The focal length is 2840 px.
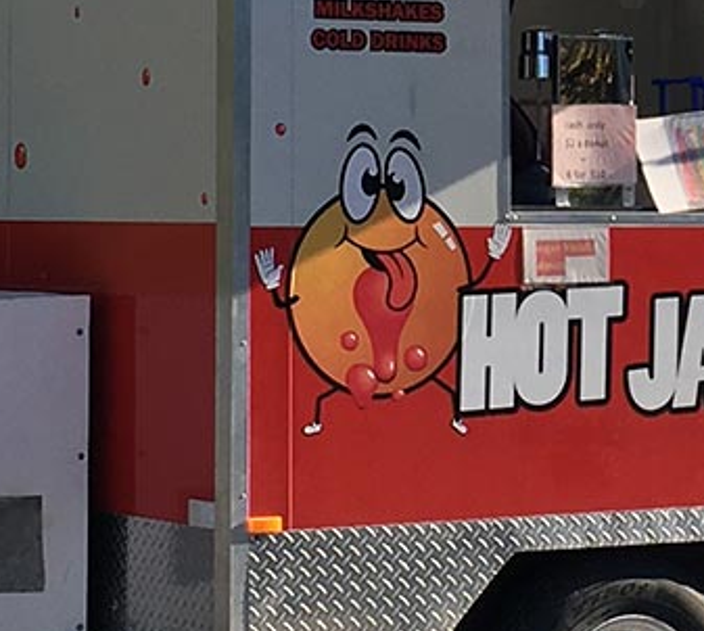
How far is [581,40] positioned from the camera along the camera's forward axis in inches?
349

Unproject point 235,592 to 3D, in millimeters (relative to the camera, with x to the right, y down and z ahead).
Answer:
(-308, 730, 7537)

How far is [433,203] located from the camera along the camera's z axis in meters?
7.83

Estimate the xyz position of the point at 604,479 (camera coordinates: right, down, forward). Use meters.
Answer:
(0.72, 0.47, 8.04)

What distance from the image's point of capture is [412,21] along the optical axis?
7.83 m

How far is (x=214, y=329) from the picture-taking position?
24.8 feet

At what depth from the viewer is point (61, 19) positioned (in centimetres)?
832

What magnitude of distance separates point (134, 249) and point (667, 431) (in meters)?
1.61

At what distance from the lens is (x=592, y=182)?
27.1ft

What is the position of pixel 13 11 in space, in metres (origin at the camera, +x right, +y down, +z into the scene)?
(-1.02, -0.91, 8.58)

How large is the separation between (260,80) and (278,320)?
64 cm

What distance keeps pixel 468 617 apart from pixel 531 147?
1414mm

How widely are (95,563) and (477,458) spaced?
1108mm

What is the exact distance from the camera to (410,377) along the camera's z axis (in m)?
7.79

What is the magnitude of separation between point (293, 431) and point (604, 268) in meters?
1.06

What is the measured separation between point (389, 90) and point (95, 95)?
909 millimetres

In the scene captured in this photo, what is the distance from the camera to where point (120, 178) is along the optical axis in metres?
8.02

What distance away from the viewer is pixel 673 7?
36.0ft
